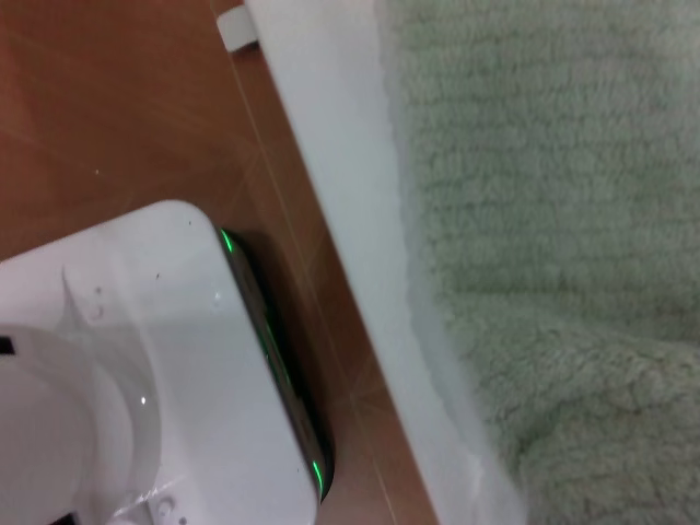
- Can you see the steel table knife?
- no
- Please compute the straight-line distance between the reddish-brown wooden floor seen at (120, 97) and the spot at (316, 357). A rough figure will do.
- 106 millimeters
